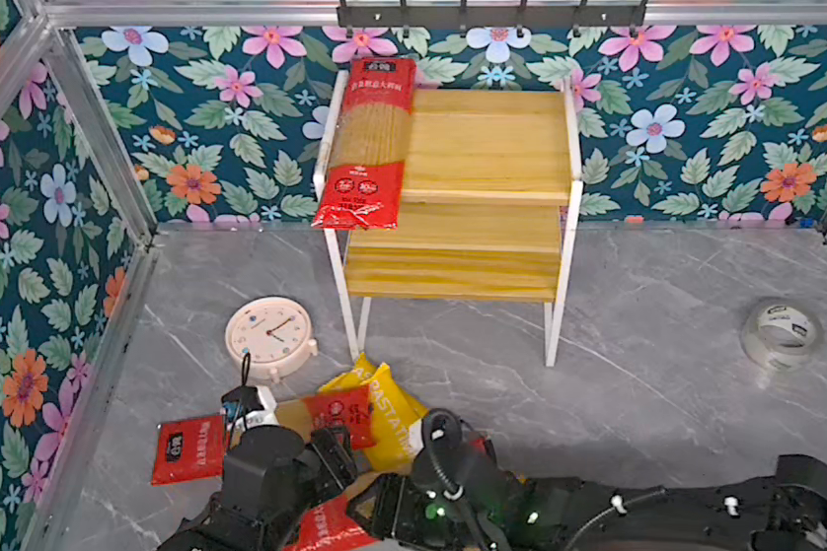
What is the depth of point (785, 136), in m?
1.135
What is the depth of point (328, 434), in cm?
75.9
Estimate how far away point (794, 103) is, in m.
1.087
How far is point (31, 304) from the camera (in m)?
0.976
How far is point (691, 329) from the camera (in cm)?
110.0
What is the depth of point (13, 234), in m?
0.937
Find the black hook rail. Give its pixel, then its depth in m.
(404, 16), 0.936 m
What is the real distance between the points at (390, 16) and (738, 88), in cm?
52.4
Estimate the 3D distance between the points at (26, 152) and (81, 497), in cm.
46.2
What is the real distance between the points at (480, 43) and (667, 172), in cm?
39.3
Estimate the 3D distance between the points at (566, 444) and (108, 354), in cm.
71.7
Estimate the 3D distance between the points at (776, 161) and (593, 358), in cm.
45.0
